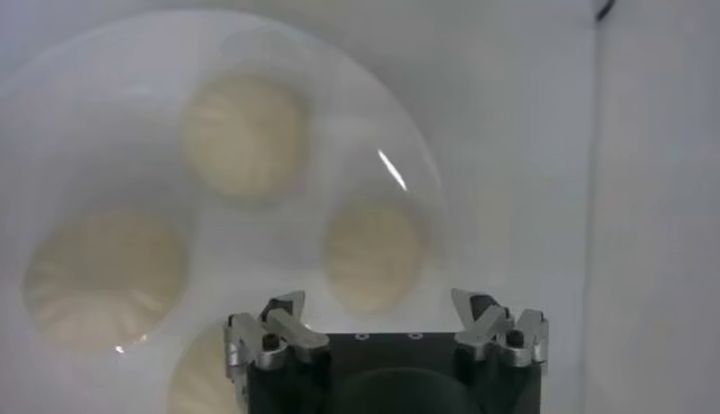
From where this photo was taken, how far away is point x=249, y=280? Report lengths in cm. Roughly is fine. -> Looks like 26 centimetres.
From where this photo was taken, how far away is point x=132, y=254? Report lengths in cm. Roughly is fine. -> Looks like 24 centimetres.
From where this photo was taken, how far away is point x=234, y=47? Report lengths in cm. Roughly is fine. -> Looks like 26 centimetres.
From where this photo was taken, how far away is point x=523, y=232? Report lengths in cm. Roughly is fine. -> Looks like 36 centimetres.
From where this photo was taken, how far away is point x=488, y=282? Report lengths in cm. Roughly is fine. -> Looks like 35 centimetres.
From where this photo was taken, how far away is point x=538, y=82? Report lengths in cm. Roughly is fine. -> Looks like 37 centimetres.
